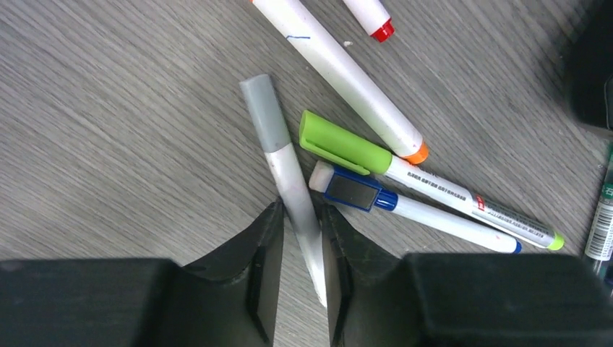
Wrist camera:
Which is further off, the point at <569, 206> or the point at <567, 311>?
The point at <569, 206> is further away.
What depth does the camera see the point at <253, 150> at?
It's about 14.0 cm away.
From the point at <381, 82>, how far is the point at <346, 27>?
Around 2.6 cm.
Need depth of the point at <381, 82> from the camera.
The depth is 13.0 cm.
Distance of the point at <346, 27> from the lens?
The camera is 12.2 cm from the point at <346, 27>.
